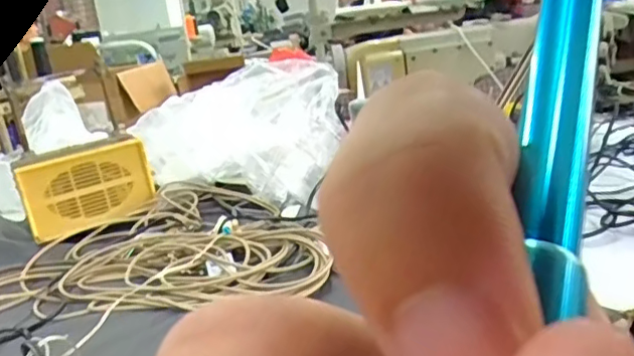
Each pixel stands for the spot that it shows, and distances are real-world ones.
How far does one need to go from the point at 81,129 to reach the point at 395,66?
0.607 metres

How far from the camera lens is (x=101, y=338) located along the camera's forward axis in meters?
0.635

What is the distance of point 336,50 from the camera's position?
1203 millimetres

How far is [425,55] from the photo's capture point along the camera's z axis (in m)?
1.145

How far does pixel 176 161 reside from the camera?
1010 millimetres

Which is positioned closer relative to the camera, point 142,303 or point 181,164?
point 142,303

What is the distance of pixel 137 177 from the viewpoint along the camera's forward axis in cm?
88.9

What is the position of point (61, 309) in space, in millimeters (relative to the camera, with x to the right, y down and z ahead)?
(-282, 145, 667)

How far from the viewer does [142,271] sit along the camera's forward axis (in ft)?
2.321

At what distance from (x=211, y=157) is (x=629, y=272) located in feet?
2.149

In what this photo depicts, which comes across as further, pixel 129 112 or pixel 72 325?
pixel 129 112

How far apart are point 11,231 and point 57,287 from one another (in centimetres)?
27.4

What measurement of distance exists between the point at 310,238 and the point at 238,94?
41.1 centimetres

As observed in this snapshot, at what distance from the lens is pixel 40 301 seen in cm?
69.0

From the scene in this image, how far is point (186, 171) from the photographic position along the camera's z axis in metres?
1.008

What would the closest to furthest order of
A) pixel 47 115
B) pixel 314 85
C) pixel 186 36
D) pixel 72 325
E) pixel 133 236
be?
pixel 72 325 → pixel 133 236 → pixel 314 85 → pixel 47 115 → pixel 186 36

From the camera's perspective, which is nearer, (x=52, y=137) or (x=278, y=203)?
(x=278, y=203)

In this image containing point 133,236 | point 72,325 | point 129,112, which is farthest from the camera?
point 129,112

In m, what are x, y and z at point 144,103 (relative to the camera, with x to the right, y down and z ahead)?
(-0.584, -0.254, 2.040)

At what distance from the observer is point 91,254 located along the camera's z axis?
2.584ft

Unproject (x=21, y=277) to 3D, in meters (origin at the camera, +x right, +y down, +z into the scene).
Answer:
(-0.367, 0.123, 0.749)

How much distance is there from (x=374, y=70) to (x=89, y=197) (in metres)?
0.609

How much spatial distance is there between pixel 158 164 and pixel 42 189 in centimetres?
21.7
